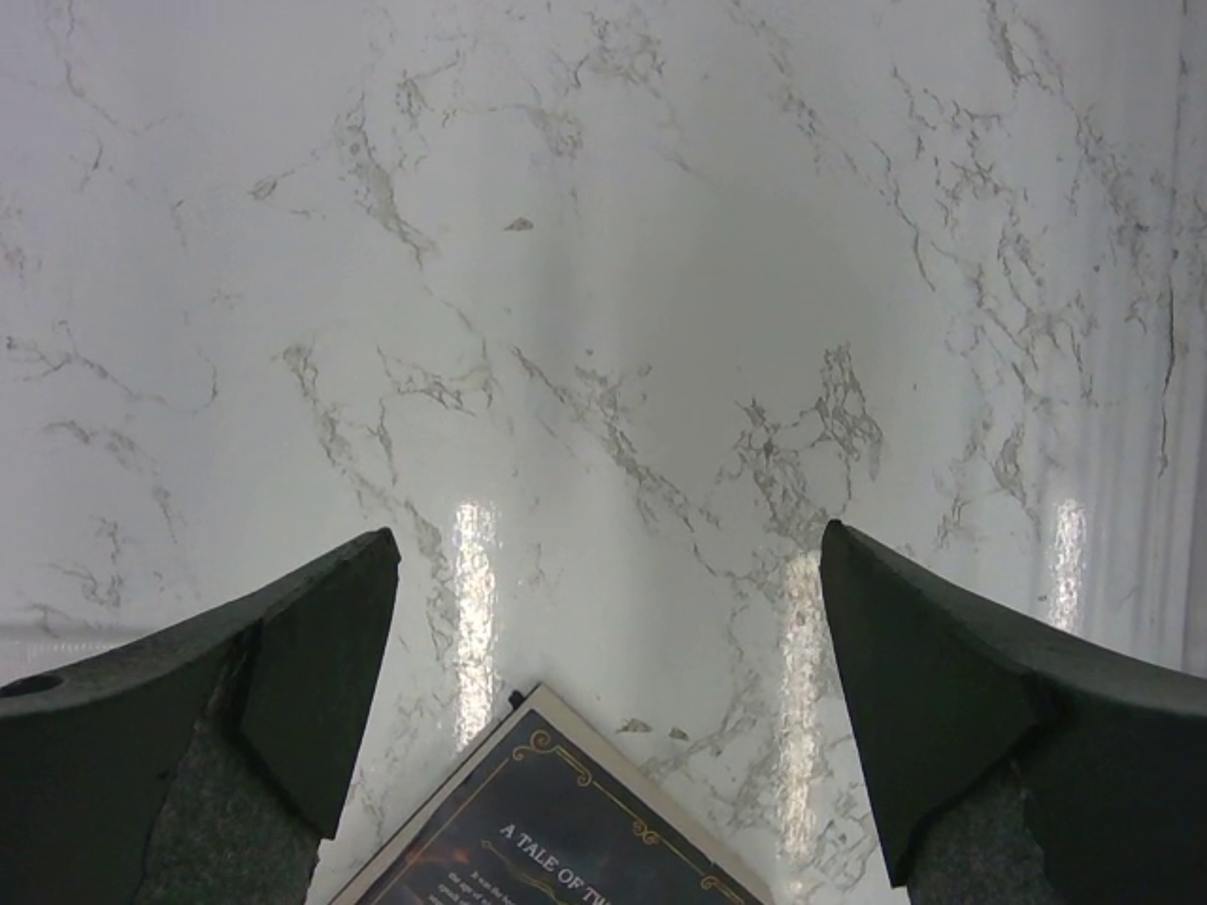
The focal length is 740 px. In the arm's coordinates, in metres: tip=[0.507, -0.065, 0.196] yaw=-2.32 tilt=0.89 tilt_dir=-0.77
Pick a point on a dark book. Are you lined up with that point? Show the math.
Dark book: pixel (547, 819)
Going straight down, the gripper lands at: (599, 501)
Gap right in the image ≈ -0.023 m
Gap up in the image ≈ -0.133 m
Image right, in the arm's axes = (cos(yaw), sin(yaw)) = (cos(-2.32), sin(-2.32)) = (-0.681, -0.732)
Image up, in the arm's axes = (-sin(yaw), cos(yaw)) = (0.732, -0.681)
Move = gap right × image right + gap up × image up = -0.023 × (-0.681, -0.732) + (-0.133) × (0.732, -0.681) = (-0.082, 0.107) m
Goal = tip + move = (0.507, -0.065) + (-0.082, 0.107) = (0.425, 0.042) m
Distance to move = √((-0.082)² + 0.107²) = 0.135 m
Lined up (within 0.02 m)? 0.135 ≥ 0.02, so no
